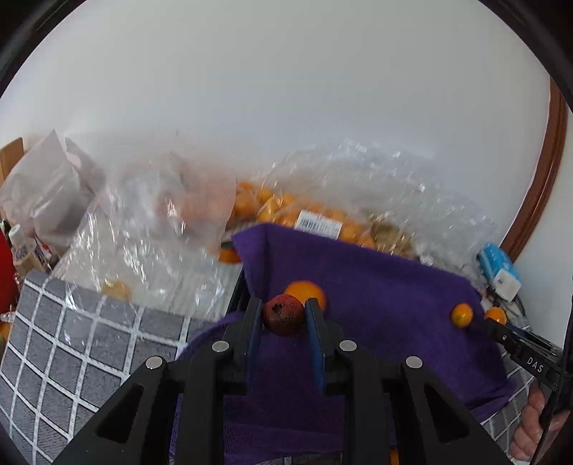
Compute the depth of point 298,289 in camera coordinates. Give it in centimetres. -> about 18.5 cm
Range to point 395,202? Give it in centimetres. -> about 31.4 cm
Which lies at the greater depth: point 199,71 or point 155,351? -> point 199,71
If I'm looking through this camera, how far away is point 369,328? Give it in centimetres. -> about 19.8 cm
